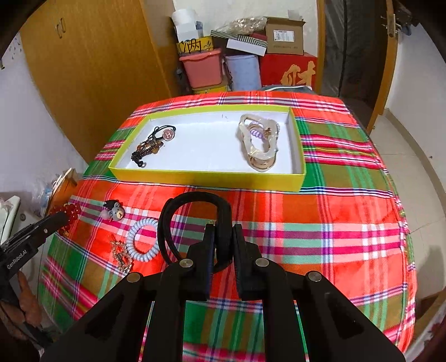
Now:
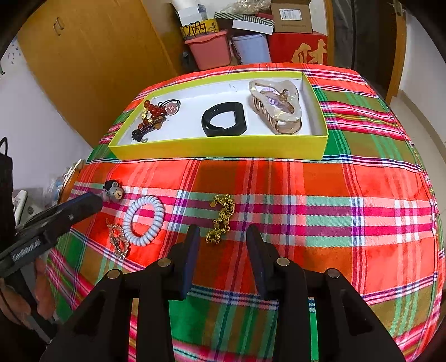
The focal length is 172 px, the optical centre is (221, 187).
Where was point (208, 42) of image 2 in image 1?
[201, 60]
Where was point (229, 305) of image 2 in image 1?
[222, 310]
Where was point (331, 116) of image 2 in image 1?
[312, 149]
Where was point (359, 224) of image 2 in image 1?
[328, 245]
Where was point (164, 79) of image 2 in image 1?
[158, 97]
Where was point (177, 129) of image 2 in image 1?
[173, 155]
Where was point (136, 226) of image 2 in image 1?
[138, 244]
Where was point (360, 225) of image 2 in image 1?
[329, 247]
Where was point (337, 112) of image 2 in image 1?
[318, 145]
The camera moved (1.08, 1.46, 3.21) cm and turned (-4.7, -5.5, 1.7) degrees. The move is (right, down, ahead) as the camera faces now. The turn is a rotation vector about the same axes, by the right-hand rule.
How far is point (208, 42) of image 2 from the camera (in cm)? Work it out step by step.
In image 1: (201, 60)
Lens distortion: too large to triangulate
Estimated depth ≈ 62.6 cm
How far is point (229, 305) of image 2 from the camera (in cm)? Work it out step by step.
In image 1: (222, 310)
Lens distortion: too large to triangulate
Estimated depth ≈ 10.7 cm
